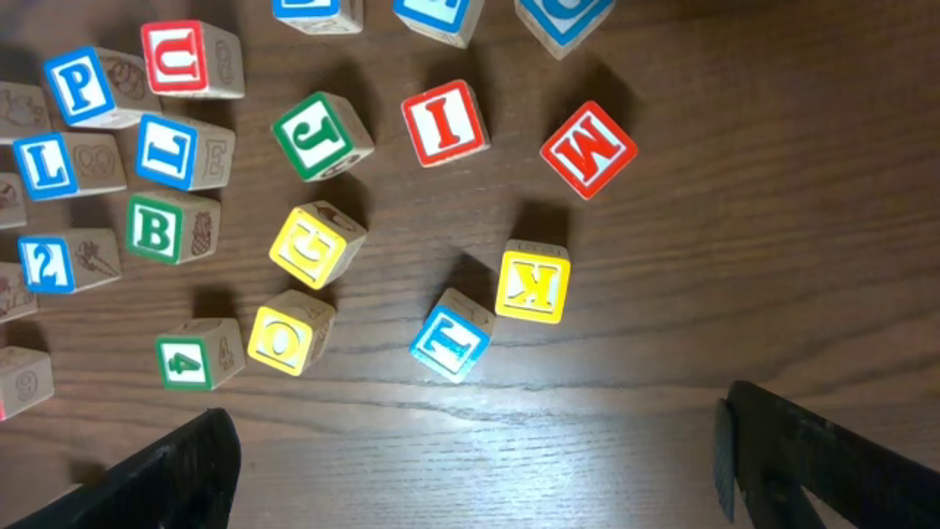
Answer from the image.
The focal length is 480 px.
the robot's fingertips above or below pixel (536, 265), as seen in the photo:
below
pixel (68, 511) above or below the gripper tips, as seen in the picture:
below
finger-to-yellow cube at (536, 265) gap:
4.9 in
